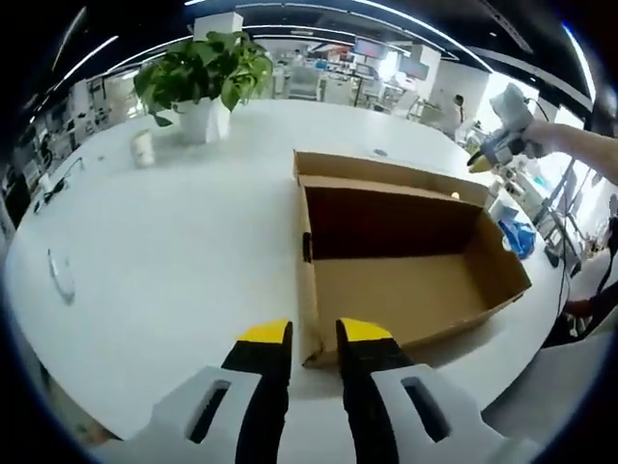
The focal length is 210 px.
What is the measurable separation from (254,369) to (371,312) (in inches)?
6.68

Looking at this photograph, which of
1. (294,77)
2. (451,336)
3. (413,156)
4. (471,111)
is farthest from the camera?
(471,111)

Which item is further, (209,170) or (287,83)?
(287,83)

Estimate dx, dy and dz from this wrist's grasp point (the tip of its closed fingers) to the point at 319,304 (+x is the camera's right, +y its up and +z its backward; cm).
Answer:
(0.5, -2.8, -8.1)

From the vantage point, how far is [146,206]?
266 mm

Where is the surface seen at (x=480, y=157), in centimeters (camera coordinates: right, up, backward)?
(32.3, 14.4, -28.6)

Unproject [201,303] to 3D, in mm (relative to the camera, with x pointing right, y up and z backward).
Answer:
(-125, -79, -187)

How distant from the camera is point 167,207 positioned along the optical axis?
10.74 inches

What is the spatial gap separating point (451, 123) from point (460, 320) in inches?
147.62

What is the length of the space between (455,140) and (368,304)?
366.9 centimetres

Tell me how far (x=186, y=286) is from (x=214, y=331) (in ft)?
0.212

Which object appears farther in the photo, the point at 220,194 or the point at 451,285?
the point at 220,194

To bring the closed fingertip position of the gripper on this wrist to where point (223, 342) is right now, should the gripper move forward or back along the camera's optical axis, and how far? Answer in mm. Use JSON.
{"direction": "forward", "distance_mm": 39}

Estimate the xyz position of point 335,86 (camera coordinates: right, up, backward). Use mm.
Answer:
(274, 2074, -2408)

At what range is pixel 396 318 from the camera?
20.3 centimetres

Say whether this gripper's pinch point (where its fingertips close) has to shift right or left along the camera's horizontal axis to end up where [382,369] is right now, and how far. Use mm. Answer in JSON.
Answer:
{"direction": "right", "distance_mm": 27}

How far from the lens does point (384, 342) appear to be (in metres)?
0.077

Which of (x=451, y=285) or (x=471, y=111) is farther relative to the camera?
(x=471, y=111)

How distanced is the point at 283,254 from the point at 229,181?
187 millimetres

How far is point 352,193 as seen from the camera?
0.211 meters

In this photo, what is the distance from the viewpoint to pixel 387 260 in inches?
10.24

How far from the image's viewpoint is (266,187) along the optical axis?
1.102 feet

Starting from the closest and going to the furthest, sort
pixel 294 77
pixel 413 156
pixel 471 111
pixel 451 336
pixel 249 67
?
pixel 451 336 < pixel 249 67 < pixel 413 156 < pixel 294 77 < pixel 471 111

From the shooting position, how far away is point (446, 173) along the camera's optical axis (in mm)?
524

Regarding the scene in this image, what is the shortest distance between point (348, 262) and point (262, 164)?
0.265m

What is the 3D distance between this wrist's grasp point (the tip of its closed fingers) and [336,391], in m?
0.105

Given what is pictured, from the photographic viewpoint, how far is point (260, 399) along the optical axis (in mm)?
49
